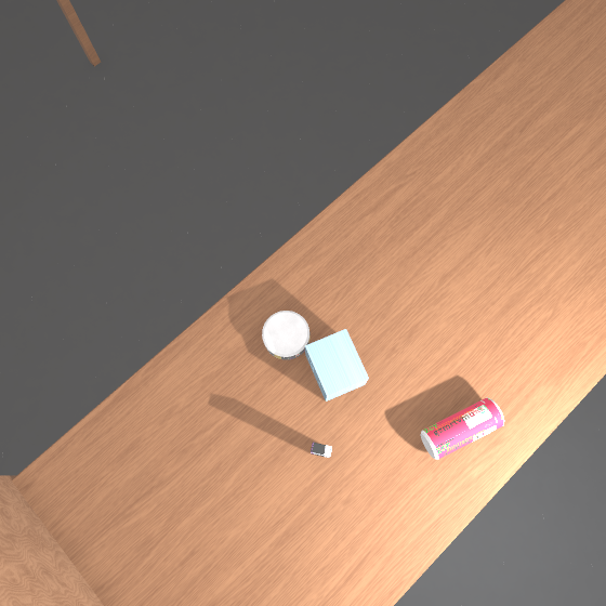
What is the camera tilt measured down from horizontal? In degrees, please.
73
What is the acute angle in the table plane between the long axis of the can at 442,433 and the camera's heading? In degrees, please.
67
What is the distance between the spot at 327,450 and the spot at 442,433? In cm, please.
19.5
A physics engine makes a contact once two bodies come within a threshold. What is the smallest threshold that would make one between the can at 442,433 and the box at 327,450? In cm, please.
15.3
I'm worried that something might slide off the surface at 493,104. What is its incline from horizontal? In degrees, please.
0
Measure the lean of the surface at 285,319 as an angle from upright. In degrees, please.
90
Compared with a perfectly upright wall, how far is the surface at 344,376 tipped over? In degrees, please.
90
